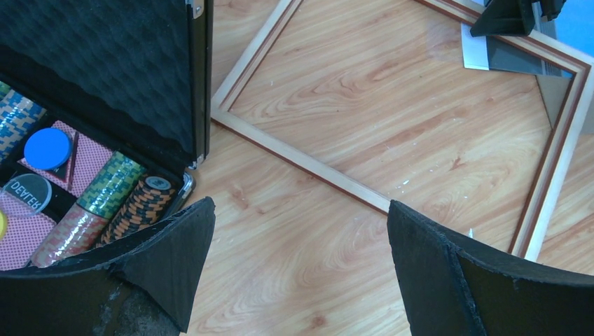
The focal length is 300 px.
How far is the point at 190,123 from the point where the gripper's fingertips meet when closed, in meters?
0.194

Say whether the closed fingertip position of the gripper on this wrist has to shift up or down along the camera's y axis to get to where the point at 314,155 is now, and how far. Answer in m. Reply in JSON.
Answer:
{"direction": "up", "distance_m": 0.037}

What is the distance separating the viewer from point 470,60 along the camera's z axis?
17.05 inches

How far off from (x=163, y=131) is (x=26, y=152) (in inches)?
6.44

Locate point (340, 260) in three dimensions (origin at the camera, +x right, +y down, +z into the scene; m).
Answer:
(0.045, 0.106, 0.358)

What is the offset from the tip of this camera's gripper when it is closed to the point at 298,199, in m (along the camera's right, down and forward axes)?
(-0.003, 0.018, 0.224)

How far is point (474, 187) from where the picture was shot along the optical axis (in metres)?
0.388

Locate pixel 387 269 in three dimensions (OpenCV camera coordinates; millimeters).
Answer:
(101, 117, 358)

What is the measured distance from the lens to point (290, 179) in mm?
380

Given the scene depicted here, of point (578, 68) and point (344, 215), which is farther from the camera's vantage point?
point (578, 68)

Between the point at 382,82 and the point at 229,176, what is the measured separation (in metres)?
0.244

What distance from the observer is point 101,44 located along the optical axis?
27.8cm

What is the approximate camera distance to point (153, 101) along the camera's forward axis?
0.301 metres

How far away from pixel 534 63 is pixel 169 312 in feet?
1.786

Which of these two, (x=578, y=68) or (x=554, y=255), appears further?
(x=578, y=68)

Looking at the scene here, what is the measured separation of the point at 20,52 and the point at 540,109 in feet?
2.188

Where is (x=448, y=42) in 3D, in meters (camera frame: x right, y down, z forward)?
(0.214, -0.189, 0.441)

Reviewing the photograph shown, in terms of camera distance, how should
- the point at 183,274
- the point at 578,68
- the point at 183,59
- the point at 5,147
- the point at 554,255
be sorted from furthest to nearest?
the point at 578,68
the point at 554,255
the point at 5,147
the point at 183,59
the point at 183,274

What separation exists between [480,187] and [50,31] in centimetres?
51.5

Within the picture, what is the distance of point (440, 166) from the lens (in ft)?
1.289

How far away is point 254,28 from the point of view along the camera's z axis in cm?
42.9

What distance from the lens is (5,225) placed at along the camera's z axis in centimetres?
32.5

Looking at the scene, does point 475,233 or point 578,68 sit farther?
point 578,68

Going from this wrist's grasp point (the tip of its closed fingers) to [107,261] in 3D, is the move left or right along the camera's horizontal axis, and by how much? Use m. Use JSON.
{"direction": "left", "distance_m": 0.047}

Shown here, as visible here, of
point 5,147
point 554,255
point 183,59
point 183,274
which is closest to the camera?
point 183,274

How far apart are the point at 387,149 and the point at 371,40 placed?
6.48 inches

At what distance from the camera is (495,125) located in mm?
411
